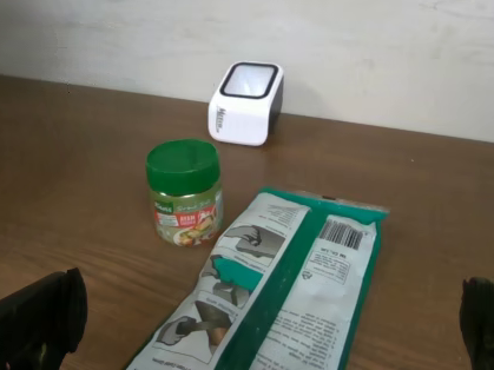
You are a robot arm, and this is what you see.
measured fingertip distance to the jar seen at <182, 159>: 25.8 cm.
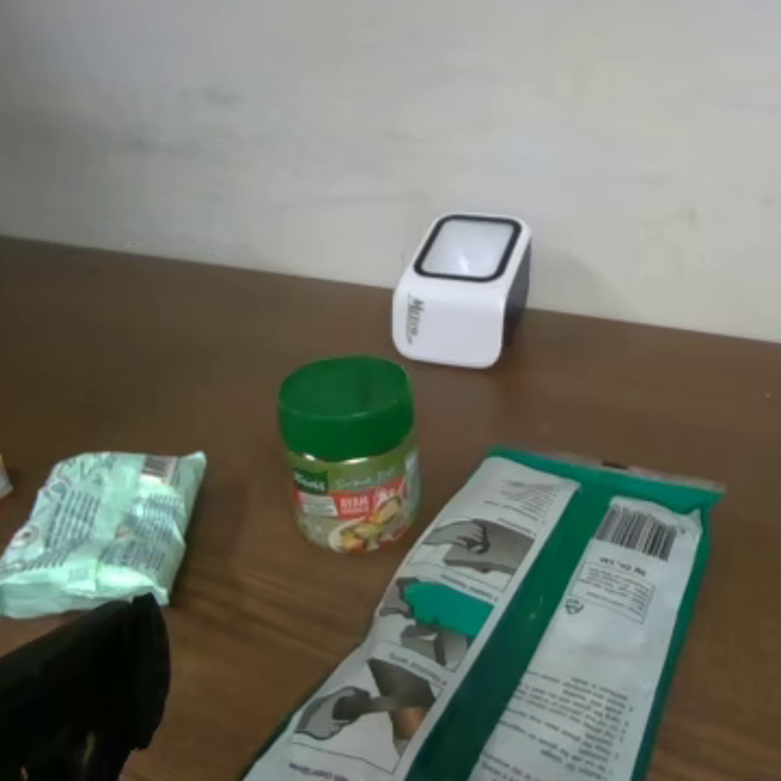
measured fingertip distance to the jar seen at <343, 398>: 25.6 cm.
